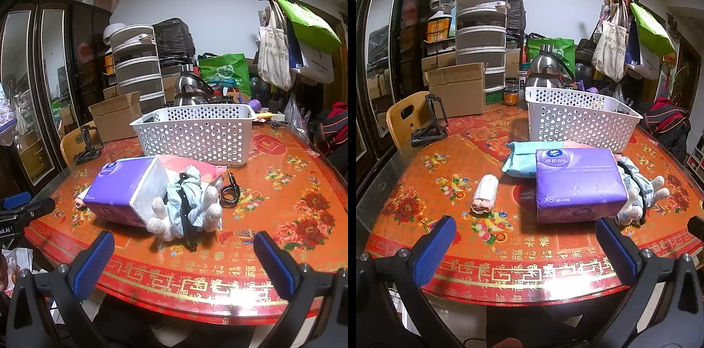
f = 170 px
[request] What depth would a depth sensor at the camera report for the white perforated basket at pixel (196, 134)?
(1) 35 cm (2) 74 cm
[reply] (1)
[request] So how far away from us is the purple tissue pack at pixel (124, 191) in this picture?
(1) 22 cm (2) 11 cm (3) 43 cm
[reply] (1)
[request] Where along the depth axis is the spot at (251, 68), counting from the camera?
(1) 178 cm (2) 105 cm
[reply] (2)
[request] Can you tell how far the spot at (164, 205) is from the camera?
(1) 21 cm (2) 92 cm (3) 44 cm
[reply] (1)
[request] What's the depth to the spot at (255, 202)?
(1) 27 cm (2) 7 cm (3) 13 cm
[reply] (1)
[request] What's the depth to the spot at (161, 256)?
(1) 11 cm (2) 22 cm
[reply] (2)
